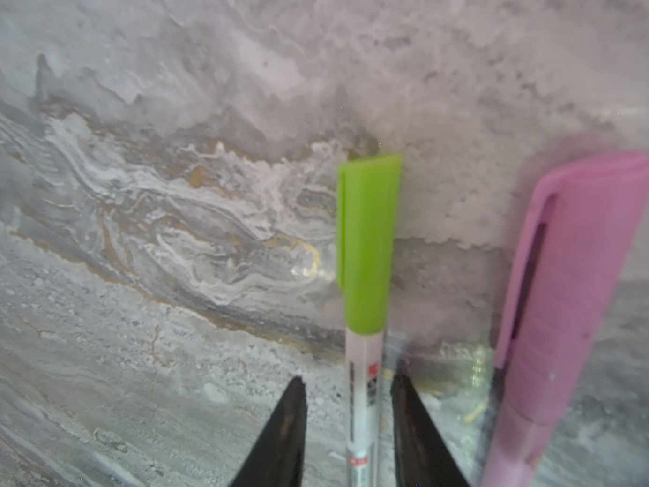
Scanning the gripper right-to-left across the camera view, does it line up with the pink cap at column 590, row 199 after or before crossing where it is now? Before
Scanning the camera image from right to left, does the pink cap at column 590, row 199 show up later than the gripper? No
